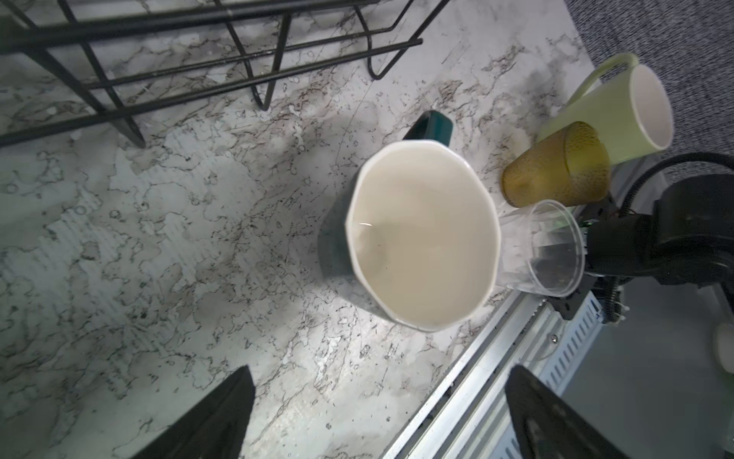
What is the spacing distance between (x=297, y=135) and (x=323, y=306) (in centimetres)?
13.3

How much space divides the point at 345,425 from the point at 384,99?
27.0cm

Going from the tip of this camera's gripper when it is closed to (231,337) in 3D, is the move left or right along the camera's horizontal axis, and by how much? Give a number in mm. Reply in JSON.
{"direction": "left", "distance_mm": 100}

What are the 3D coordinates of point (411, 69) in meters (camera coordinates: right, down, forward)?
(0.036, -0.163, 0.269)

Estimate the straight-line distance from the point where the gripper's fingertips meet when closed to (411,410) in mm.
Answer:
161

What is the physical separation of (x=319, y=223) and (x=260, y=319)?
0.080m

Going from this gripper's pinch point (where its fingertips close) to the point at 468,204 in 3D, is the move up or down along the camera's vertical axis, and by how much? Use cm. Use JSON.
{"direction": "up", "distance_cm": 6.7}

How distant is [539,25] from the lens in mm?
374

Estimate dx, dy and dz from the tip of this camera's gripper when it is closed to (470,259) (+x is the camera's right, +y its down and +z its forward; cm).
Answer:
(5.1, -3.9, 4.5)

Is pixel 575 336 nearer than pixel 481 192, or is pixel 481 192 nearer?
pixel 481 192

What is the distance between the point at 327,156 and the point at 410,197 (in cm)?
9.6

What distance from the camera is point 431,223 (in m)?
0.163

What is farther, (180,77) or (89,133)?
(180,77)

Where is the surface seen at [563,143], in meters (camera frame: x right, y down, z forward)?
(0.166, -0.078, 0.230)

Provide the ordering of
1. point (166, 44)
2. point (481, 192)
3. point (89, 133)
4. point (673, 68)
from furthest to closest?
point (673, 68)
point (166, 44)
point (89, 133)
point (481, 192)

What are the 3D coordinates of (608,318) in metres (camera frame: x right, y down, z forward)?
(0.313, 0.104, 0.346)

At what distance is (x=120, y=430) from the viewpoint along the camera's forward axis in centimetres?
14.9

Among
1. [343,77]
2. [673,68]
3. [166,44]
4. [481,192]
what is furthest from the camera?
[673,68]

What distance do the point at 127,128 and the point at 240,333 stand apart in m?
0.145

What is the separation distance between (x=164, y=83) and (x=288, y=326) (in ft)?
0.603

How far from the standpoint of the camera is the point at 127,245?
16.0 cm

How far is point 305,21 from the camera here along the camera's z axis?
0.227 metres

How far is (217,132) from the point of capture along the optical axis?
0.619 feet

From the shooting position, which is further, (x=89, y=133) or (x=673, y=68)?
(x=673, y=68)

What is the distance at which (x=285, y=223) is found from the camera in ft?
0.656

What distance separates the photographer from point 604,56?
46.4 cm

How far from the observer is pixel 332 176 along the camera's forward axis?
8.66 inches
